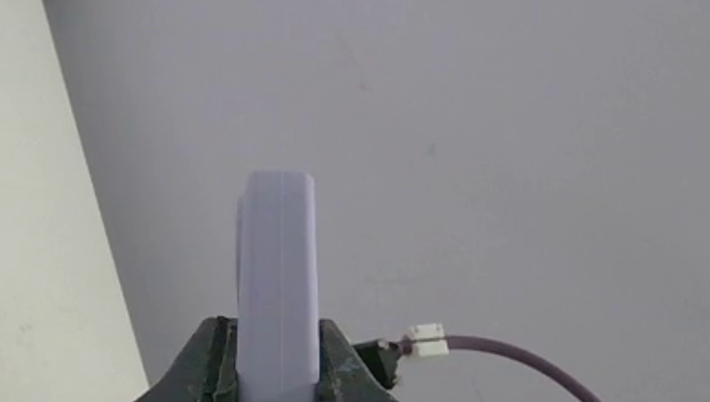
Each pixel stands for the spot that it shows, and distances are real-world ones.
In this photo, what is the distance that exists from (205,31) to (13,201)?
1.034 feet

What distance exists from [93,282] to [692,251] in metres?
0.579

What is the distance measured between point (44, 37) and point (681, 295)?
27.63 inches

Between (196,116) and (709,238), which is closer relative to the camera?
(709,238)

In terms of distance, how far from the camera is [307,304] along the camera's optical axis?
0.357 feet

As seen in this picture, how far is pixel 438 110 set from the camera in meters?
0.834

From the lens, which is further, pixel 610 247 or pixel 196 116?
pixel 196 116

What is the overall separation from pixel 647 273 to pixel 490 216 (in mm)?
158

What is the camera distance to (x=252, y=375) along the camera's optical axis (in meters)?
0.102

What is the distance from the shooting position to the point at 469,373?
802mm

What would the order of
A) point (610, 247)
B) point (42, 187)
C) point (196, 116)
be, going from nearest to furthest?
point (42, 187)
point (610, 247)
point (196, 116)

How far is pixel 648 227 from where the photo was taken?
0.793 m

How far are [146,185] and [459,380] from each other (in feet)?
1.300

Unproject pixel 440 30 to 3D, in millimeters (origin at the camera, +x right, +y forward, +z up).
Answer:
(86, 841, 176)

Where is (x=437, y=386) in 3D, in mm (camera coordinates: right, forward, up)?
(81, 805, -188)

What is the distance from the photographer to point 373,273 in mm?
827

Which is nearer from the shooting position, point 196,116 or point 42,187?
point 42,187

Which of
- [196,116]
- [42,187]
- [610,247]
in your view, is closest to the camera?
[42,187]

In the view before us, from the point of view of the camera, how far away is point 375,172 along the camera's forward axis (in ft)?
2.745

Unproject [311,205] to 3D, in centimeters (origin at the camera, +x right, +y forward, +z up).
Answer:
(-0.7, 11.9, -0.1)

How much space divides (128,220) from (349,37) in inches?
12.35

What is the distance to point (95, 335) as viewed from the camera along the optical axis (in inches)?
28.18

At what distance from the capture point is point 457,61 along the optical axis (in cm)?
83.5
